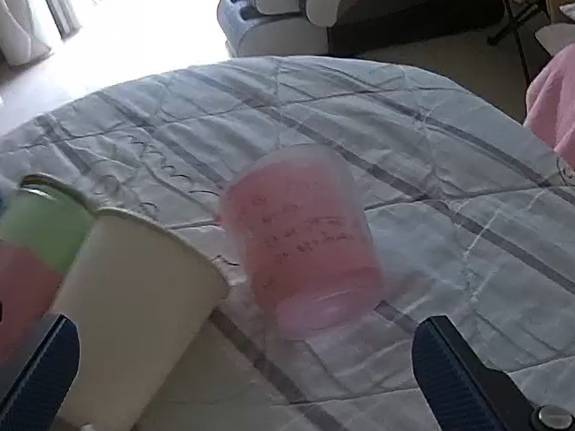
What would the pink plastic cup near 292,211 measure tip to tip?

81 mm

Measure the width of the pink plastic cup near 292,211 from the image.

55 mm

